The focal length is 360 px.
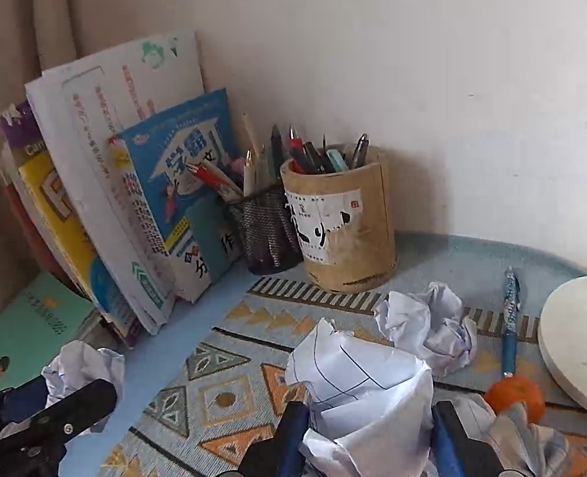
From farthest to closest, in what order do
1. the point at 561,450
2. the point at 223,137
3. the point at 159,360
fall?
the point at 223,137
the point at 159,360
the point at 561,450

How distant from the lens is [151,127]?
328 mm

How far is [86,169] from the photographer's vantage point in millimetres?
297

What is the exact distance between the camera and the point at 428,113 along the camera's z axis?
301 millimetres

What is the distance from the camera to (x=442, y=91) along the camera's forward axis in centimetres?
28.3

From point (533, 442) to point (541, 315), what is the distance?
0.132 metres

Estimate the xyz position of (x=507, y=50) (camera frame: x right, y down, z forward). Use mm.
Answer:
(160, -168, 230)

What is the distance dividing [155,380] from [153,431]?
0.202 ft

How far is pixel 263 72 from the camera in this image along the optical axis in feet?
1.222

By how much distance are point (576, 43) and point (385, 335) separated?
0.964 ft

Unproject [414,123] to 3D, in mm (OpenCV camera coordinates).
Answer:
(107, -113, 314)

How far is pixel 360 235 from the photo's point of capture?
308 millimetres

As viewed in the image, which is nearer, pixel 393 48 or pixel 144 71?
pixel 393 48

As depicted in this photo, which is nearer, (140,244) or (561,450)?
(561,450)

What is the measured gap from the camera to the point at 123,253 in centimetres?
34.5

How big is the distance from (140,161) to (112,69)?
112 mm

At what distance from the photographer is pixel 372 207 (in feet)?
0.987

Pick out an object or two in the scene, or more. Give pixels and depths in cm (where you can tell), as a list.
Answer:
- small orange fruit (515, 396)
- blue pen (509, 320): 23.9 cm
